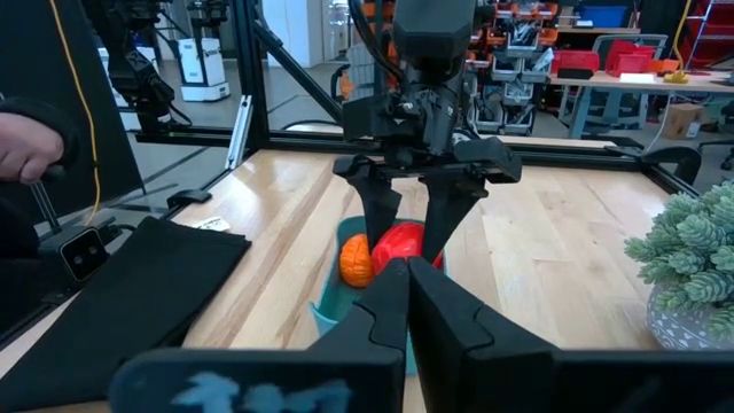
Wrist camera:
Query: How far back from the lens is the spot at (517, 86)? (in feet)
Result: 7.1 ft
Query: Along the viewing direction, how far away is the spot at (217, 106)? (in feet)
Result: 11.9 ft
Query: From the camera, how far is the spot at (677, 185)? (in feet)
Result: 2.0 ft
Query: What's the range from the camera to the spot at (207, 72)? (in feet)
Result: 11.8 ft
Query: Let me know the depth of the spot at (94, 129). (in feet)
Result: 7.2 ft
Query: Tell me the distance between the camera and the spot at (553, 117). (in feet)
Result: 11.5 ft
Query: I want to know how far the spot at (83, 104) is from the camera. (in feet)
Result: 7.0 ft
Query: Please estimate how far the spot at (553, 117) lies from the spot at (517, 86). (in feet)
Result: 5.3 ft
